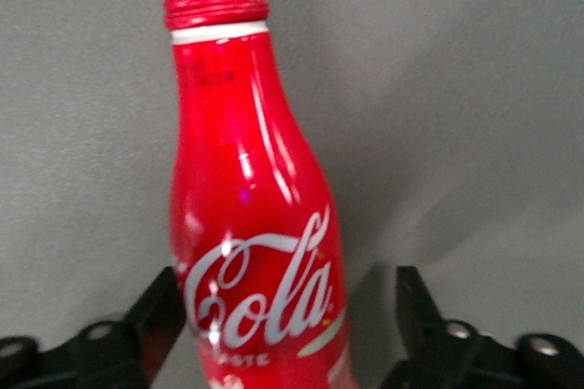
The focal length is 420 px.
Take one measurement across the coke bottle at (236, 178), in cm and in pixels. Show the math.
Real size ~ 4.3 cm
Edge pixels: (171, 186), (320, 168)
Size in the image = sqrt((320 - 171)**2 + (186 - 168)**2) = 150 px
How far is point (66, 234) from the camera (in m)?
0.151
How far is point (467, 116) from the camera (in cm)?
15.4
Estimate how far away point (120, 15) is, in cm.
13.5
